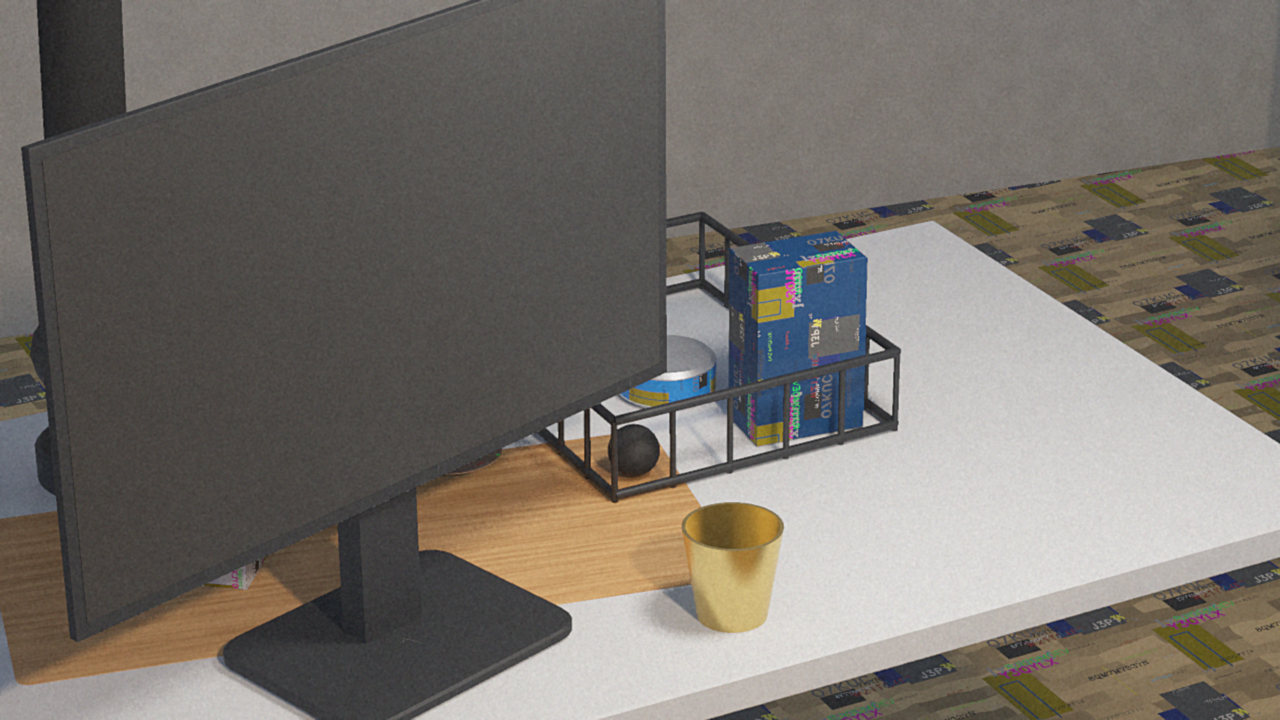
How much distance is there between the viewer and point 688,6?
4.963 meters

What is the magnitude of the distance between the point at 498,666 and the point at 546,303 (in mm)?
268

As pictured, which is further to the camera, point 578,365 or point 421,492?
point 421,492

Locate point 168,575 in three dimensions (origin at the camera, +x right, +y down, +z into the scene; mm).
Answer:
(-316, 145, 2073)

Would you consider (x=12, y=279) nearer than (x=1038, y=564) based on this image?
No

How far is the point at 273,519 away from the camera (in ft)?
6.986

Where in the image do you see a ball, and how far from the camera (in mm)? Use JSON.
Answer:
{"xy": [636, 450], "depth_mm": 2481}

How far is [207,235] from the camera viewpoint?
6.587ft

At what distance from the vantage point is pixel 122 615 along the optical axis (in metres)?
2.054

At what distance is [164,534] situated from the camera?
2059 mm

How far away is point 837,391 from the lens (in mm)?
2560

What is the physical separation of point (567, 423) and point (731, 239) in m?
0.272

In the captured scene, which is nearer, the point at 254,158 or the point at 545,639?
the point at 254,158

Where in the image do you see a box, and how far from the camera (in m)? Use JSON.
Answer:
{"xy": [796, 331], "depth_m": 2.521}

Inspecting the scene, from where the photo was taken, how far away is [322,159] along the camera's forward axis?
6.765ft

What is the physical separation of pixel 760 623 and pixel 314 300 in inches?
17.13

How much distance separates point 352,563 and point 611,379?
0.843 feet

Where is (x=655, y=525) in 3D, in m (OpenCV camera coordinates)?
(0.012, 0.130, 2.432)

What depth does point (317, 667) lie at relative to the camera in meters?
2.222
